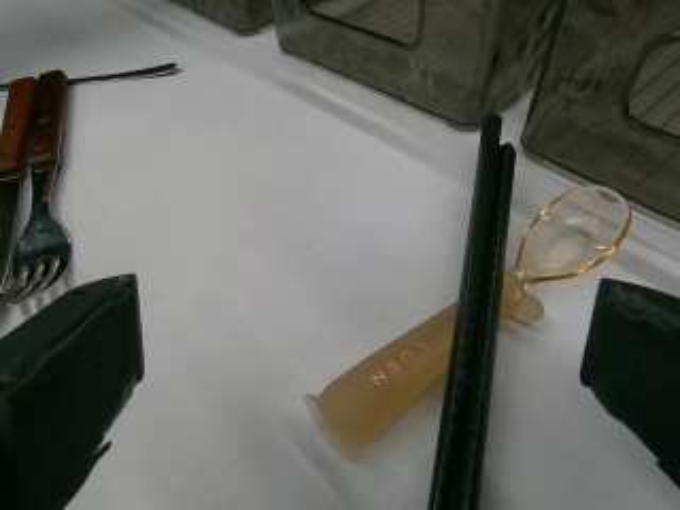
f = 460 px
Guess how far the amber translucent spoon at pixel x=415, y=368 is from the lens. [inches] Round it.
5 in.
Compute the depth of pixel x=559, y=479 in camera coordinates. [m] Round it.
0.12 m.
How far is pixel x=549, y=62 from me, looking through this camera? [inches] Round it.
7 in.
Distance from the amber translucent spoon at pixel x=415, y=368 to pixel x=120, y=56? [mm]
298 mm.
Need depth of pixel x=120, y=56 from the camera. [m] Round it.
0.31 m.
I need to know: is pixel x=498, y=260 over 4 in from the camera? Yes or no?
Yes.
